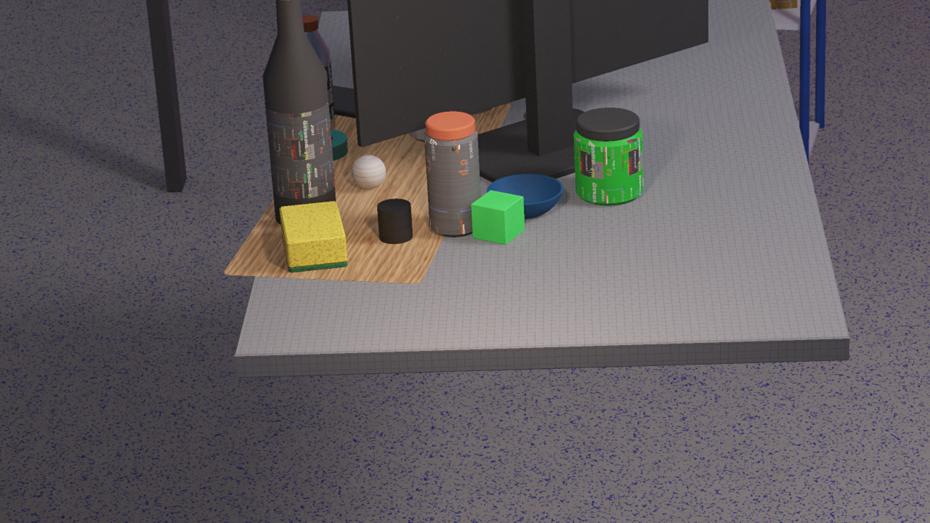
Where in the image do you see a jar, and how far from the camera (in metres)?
(452,172), 2.913 metres

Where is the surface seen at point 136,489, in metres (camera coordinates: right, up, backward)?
(-0.525, -0.365, -3.959)

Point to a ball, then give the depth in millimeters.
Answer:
(368,171), 3072 millimeters

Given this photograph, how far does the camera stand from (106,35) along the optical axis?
19.454 ft

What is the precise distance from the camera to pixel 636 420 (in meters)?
4.081

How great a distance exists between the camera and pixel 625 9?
317.9 cm

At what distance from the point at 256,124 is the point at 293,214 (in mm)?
2443

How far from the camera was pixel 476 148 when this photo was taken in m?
2.924

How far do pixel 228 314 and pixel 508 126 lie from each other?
1398 mm

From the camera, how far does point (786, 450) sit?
13.018ft

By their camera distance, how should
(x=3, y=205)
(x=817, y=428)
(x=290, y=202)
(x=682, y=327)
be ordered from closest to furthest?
1. (x=682, y=327)
2. (x=290, y=202)
3. (x=817, y=428)
4. (x=3, y=205)

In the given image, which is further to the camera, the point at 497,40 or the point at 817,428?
the point at 817,428

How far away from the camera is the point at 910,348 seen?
426.6cm

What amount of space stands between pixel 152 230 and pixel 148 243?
6.1 cm

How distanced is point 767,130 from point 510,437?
1011mm

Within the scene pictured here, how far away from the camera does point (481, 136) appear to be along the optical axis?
321.3 centimetres

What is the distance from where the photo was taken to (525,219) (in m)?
2.994

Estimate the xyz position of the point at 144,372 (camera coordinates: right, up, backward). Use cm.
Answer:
(-56.2, -19.4, -432.7)
